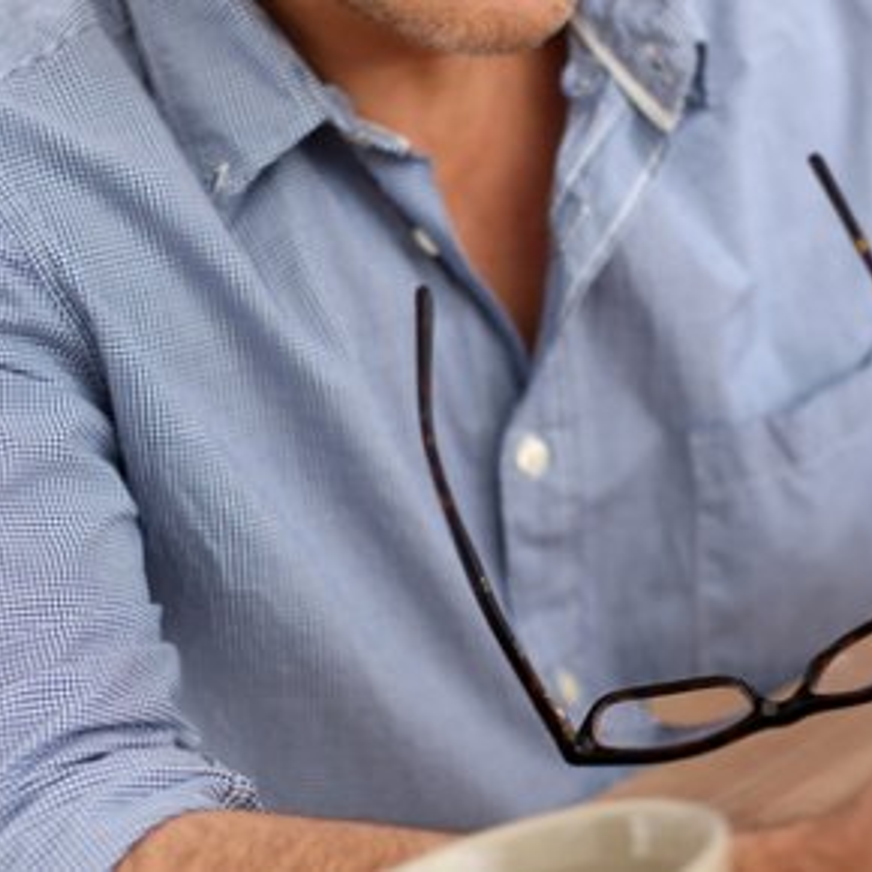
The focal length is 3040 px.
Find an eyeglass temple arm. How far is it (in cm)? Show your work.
Location: (464, 539)
Edges: (416, 293), (566, 756)
Size in pixels = √((566 - 416)² + (756 - 293)²) = 487 px
Physical size ≈ 13.8 cm
Distance = focal length × physical size / size in pixels = 3040 × 13.8 / 487 = 86.1 cm
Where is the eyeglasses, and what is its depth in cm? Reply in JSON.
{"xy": [705, 696], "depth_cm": 95.2}
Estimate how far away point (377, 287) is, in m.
0.968
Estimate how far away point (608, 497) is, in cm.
102.3
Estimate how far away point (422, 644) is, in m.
0.983
